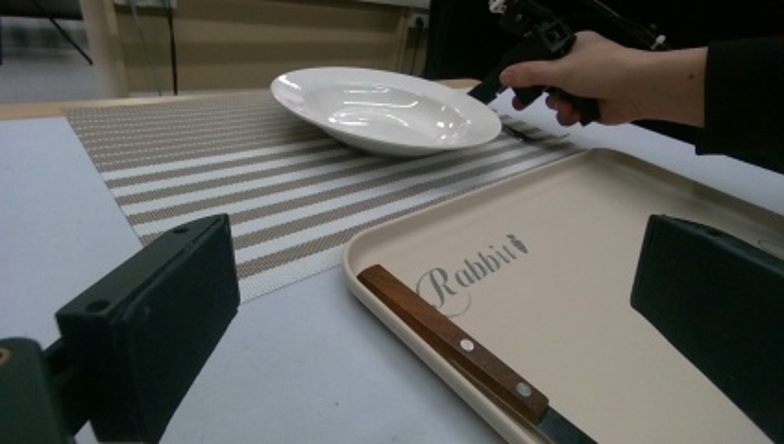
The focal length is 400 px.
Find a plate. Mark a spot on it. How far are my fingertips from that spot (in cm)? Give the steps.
Where the fingertips would meet: pixel (427, 229), depth ~ 11.2 cm
Plate: pixel (385, 106), depth ~ 43.8 cm
Ahead = object depth - fingertip depth = 43.8 - 11.2 = 32.6 cm
Right of the fingertips ~ -1.7 cm
Down from the fingertips ~ -12.8 cm
Straight-line distance = sqrt(ahead**2 + right**2 + down**2) = sqrt(32.6**2 + (-1.7)**2 + (-12.8)**2) = 35.1 cm
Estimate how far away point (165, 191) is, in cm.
25.0
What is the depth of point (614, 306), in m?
0.227
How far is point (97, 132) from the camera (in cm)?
30.0
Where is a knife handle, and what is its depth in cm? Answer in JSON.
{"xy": [453, 341], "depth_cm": 17.0}
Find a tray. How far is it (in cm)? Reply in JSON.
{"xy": [592, 241], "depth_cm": 28.4}
